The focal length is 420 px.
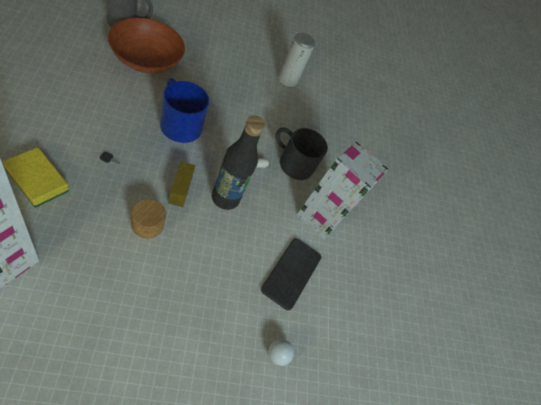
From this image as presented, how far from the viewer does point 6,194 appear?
50.7 cm

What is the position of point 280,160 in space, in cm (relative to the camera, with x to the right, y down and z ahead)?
(2.2, -9.4, 94.8)

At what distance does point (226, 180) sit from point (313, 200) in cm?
18.0

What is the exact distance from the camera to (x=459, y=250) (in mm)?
976

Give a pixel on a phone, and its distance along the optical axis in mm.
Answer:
[291, 274], 803 mm

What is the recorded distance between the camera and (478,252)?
99.1cm

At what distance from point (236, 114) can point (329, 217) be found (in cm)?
34.8

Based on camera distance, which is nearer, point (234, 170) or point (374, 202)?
point (234, 170)

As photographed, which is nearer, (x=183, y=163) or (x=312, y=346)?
(x=312, y=346)

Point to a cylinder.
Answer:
(148, 218)

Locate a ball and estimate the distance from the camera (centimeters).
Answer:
(281, 352), 68.7 centimeters

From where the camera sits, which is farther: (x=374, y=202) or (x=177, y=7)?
(x=177, y=7)

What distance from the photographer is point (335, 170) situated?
29.32 inches

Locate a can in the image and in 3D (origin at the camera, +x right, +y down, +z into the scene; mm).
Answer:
[296, 59], at (62, -346, 1016)

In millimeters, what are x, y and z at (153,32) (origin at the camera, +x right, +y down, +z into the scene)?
(-282, -410, 1011)

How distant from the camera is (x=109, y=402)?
0.615m

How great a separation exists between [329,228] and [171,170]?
0.341 meters

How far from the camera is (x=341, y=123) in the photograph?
1082mm

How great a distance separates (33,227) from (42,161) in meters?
0.123

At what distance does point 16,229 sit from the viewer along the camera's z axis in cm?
57.5

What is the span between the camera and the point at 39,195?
28.32 inches
